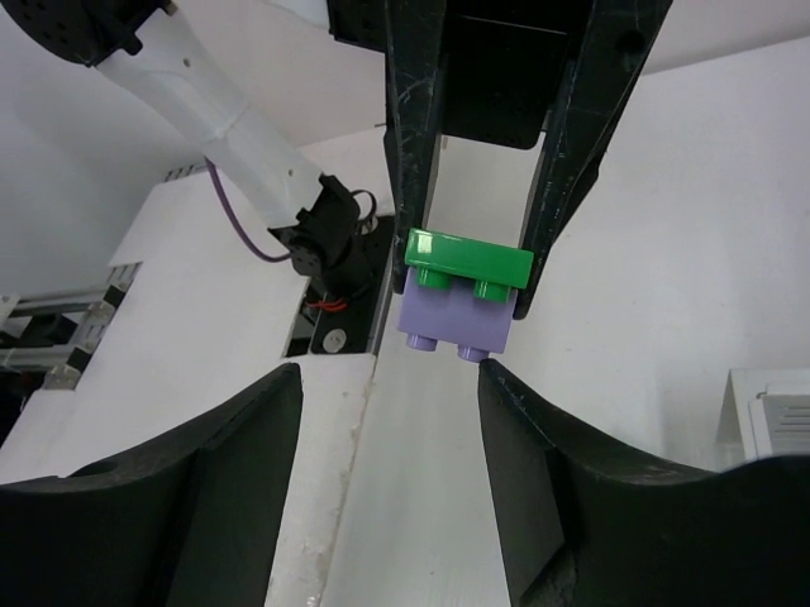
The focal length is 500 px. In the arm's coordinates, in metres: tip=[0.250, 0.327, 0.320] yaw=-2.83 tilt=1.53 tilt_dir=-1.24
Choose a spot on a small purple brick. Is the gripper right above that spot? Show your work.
Small purple brick: pixel (456, 325)
Where the gripper would land: (546, 557)
Gap right in the picture ≈ 0.023 m (measured in the arm's xy plane; from this camera angle, the point appears left of the landing spot)
Gap up in the picture ≈ 0.007 m
Picture right, in the arm's axes = (cos(yaw), sin(yaw)) = (cos(-2.83), sin(-2.83)) = (-0.952, -0.307)
Picture up, in the arm's axes = (-sin(yaw), cos(yaw)) = (0.307, -0.952)
Move = gap right * picture right + gap up * picture up = 0.023 * (-0.952, -0.307) + 0.007 * (0.307, -0.952) = (-0.020, -0.014) m
Goal = tip + move = (0.250, 0.327) + (-0.020, -0.014) = (0.230, 0.313) m
Distance to move = sqrt((-0.020)^2 + (-0.014)^2) = 0.024 m
Lined up (within 0.02 m)? 0.024 >= 0.02, so no
